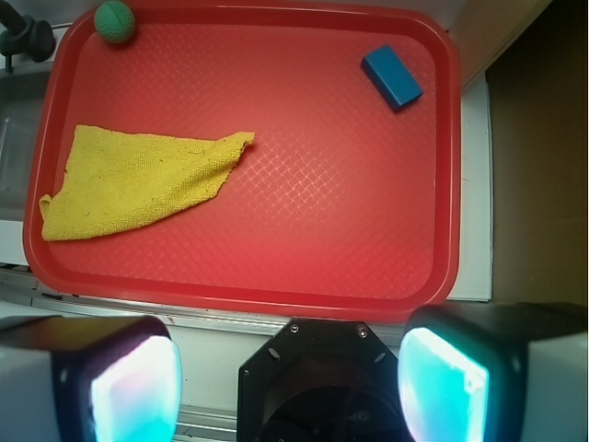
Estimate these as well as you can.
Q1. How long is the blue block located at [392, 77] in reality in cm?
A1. It's about 7.3 centimetres long.

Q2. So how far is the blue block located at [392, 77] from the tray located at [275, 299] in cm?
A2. It's about 27.6 centimetres.

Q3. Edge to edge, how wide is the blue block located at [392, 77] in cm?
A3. Close to 4.2 centimetres.

